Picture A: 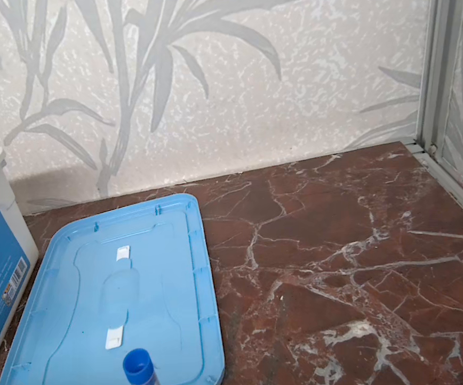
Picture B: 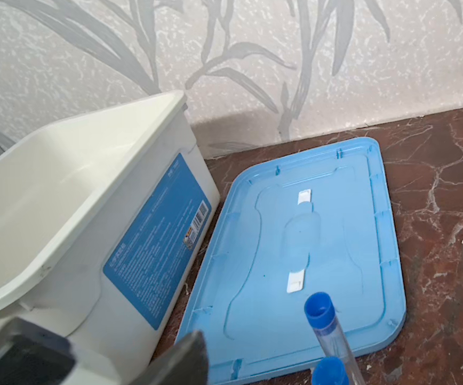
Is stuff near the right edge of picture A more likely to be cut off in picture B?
yes
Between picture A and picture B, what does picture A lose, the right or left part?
left
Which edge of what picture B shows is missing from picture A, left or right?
left
